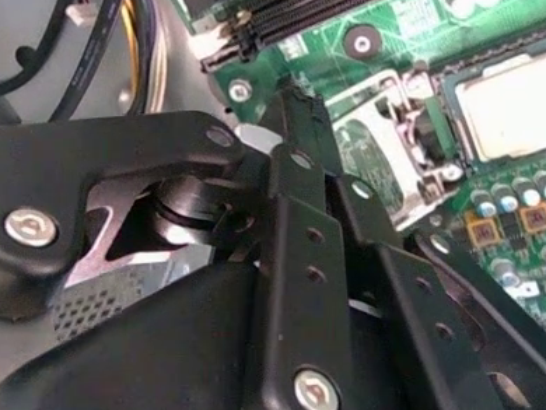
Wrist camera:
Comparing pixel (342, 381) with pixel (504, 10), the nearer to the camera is pixel (342, 381).
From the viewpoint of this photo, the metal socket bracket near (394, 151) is 18.7cm away.
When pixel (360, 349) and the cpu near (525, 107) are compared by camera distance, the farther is the cpu near (525, 107).
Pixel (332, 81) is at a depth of 18.4cm.
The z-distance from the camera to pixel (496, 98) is 17.3cm.
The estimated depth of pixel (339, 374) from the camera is 7.0cm.
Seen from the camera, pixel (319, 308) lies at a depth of 7.8cm.
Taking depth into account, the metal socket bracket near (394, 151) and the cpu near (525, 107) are 4.3cm apart.
